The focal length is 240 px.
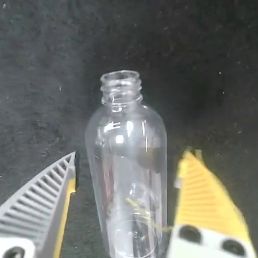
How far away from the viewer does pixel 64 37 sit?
0.125m

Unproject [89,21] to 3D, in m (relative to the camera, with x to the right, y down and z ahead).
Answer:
(-0.020, -0.055, 0.123)

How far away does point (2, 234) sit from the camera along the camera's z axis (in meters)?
0.075

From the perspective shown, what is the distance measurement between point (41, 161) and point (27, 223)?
74 millimetres

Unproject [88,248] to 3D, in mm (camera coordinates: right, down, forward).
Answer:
(-32, 92, 188)

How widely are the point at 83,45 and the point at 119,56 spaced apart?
20 millimetres

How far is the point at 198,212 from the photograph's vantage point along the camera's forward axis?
0.297ft

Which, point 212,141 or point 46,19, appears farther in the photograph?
point 212,141

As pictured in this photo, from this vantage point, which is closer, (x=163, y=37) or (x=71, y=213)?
(x=163, y=37)

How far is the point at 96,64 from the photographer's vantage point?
131 millimetres

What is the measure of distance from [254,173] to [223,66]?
78mm

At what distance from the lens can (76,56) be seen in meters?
0.129

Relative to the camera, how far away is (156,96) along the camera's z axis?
142 mm

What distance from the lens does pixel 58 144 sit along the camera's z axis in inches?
5.84

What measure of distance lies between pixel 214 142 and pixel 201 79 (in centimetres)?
4.2

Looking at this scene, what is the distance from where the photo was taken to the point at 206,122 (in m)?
0.152

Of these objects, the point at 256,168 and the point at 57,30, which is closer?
the point at 57,30

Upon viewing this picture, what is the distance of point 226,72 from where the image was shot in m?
0.140

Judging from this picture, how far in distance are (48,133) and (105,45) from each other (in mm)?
62

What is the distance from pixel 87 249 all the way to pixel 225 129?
0.438 ft

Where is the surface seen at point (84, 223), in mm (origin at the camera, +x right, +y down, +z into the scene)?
(-32, 69, 177)
